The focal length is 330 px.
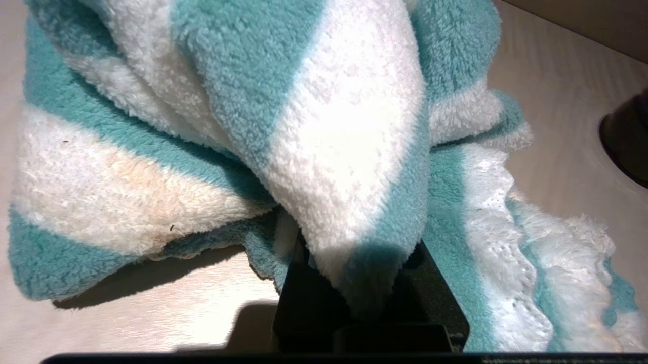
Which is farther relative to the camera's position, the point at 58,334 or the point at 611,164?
the point at 611,164

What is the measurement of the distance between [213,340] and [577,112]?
0.871 ft

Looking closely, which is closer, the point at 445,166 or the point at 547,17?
the point at 445,166

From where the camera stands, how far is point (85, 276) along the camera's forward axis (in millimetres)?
98

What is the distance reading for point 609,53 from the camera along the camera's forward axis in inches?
10.48

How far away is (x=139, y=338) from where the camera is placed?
11.6 cm

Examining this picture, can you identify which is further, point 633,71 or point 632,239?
point 633,71

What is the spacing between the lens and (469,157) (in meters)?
0.12

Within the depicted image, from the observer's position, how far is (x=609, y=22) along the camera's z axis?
0.25m

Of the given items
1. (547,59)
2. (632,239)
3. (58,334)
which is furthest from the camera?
(547,59)

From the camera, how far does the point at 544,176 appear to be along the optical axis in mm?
192

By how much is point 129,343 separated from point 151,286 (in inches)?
0.79

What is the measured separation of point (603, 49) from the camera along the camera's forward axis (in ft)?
0.88

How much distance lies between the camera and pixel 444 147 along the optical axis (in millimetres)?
123

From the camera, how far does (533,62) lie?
242 millimetres

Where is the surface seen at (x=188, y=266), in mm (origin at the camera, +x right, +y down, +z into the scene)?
(-55, 33, 131)

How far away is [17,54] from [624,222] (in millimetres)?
340

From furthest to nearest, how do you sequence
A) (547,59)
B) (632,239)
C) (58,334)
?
(547,59) > (632,239) > (58,334)

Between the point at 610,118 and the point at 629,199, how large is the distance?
0.05 m

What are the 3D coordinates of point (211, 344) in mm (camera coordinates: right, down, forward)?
(-42, 60, 120)

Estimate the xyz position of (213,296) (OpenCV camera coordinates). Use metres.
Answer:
(-0.044, 0.044, 0.128)

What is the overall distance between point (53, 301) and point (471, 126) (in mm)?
163

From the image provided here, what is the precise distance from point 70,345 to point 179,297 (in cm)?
3.7
